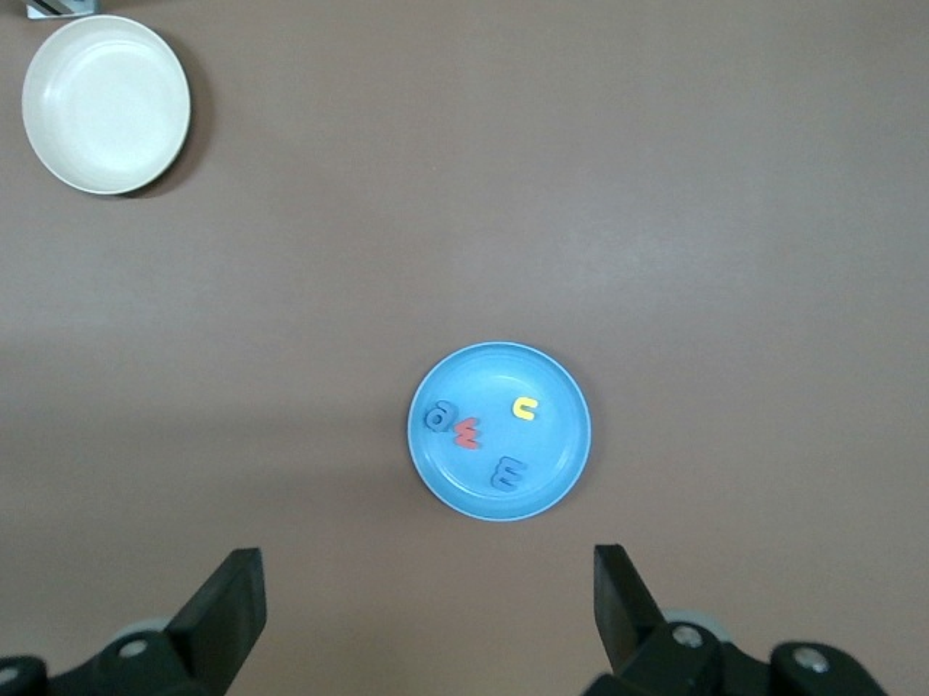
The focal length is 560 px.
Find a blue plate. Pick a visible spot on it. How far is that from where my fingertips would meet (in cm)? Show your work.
Where the fingertips would meet: at (430, 554), depth ≈ 16.4 cm
Blue plate: at (498, 428), depth ≈ 62.7 cm
Forward = object depth − fingertip depth = 62.7 − 16.4 = 46.3 cm
Right of the fingertips ≈ 4.5 cm
Down from the fingertips ≈ 2.7 cm
Distance = √(forward² + right² + down²) = √(46.3² + 4.5² + 2.7²) = 46.6 cm
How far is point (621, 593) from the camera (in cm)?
12.2
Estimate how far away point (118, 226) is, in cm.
66.1
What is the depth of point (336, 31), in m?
0.624
